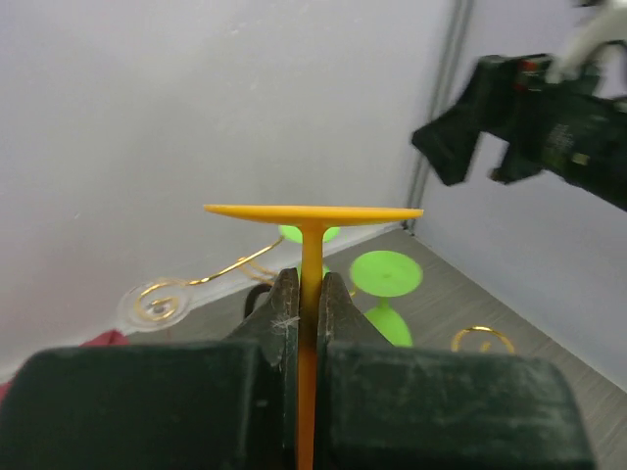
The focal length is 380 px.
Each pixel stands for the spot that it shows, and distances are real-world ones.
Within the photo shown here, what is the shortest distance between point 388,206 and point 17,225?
0.73 meters

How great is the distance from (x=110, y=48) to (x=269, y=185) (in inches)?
12.74

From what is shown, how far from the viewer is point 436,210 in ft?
3.07

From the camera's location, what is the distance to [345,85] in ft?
2.23

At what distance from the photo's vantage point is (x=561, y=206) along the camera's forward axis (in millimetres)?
688

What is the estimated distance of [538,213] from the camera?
72.8 cm

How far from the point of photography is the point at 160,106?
0.52 m

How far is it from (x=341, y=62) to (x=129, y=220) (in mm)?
431

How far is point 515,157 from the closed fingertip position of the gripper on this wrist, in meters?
0.23

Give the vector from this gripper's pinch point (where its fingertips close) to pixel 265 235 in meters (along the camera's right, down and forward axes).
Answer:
(-0.094, -0.020, 0.610)

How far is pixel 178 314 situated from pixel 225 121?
0.33 meters

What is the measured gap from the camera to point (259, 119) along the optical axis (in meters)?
0.62

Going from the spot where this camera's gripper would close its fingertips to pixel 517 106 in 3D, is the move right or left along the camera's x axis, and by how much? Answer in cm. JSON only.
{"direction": "right", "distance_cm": 15.2}

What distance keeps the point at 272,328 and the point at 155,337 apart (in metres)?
0.64

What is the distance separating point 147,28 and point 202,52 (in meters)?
0.07

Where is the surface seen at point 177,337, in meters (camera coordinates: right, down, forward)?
(-0.234, 0.173, 0.660)

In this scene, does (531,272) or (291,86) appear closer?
(291,86)

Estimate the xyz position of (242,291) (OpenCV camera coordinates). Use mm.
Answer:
(-141, 107, 759)

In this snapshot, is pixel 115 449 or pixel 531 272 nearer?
pixel 115 449

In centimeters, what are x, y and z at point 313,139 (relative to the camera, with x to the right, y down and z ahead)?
(0.0, -17.8, 70.4)

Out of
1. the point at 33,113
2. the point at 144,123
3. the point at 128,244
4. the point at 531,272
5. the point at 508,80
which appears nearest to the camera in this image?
the point at 508,80

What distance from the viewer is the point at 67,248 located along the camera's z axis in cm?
55.0

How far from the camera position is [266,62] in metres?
0.57

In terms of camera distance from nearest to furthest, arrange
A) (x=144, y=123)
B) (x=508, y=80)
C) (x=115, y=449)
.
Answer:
(x=115, y=449)
(x=508, y=80)
(x=144, y=123)

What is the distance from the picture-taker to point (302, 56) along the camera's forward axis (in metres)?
0.60

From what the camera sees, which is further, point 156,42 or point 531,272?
point 531,272

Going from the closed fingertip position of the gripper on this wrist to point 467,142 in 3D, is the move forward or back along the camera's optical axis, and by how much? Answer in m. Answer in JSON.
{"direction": "forward", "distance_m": 0.147}
